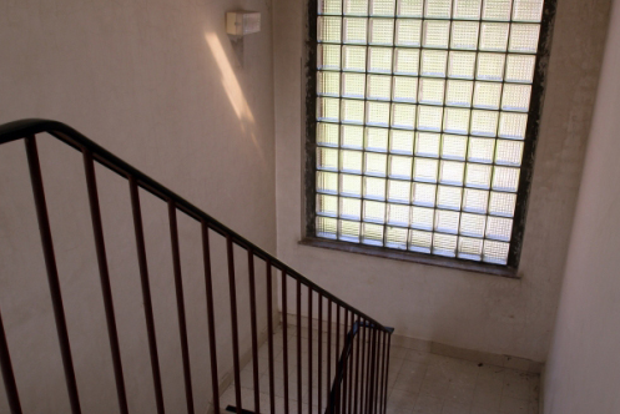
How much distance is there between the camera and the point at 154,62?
3696 mm

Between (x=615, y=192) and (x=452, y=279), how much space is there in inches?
98.5

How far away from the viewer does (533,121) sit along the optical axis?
187 inches

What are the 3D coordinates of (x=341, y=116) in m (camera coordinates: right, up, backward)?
(0.27, 0.78, -5.30)

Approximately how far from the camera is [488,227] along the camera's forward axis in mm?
5240

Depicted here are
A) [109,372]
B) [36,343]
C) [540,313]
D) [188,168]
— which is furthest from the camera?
[540,313]

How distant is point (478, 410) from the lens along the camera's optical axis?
5.06 meters

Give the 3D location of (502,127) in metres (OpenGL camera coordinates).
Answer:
(1.54, 0.63, -4.87)

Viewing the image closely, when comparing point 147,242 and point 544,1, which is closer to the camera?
point 147,242

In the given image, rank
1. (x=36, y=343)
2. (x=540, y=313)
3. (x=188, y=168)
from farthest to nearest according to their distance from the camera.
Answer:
(x=540, y=313)
(x=188, y=168)
(x=36, y=343)

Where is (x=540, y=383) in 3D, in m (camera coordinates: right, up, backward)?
(2.06, -1.58, -5.34)

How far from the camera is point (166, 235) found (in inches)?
155

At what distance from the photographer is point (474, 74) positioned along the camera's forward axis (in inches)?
188

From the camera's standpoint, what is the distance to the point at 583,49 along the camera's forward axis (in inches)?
174

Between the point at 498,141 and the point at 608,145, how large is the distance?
1.42m

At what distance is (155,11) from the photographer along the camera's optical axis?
12.0 feet

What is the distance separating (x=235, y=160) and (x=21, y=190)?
2.26 m

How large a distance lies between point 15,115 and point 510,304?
4.24 metres

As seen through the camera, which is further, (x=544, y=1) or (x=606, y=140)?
(x=544, y=1)

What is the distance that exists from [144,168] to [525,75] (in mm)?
2939

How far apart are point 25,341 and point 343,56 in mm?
3367

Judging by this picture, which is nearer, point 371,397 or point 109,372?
point 109,372

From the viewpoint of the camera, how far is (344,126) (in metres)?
5.31
